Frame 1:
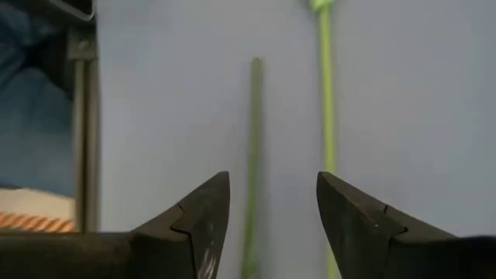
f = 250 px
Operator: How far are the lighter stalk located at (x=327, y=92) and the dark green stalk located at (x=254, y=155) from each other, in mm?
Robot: Around 53 mm.
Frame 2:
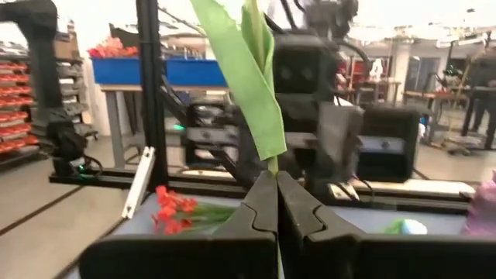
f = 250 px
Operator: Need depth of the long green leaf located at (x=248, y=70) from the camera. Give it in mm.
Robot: Around 109 mm.
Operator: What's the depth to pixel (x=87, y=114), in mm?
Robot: Around 3648 mm.
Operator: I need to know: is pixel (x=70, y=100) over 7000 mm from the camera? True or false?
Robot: False.
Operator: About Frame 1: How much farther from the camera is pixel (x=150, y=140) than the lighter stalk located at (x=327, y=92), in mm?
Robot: Around 22 mm.
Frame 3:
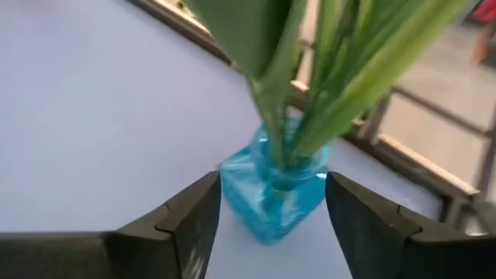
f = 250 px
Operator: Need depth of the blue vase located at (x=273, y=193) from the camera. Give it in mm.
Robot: Around 167 mm.
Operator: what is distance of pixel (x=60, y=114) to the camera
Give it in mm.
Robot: Around 295 mm.
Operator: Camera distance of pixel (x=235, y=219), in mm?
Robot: Around 243 mm.
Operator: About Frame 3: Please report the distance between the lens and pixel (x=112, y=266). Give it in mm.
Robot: Around 36 mm.
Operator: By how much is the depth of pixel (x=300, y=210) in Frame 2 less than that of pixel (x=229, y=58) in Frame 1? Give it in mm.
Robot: 76 mm.
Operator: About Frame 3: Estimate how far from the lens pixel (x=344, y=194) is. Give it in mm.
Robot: Around 87 mm.
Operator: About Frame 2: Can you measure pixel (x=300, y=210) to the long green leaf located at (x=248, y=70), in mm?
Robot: Around 65 mm.
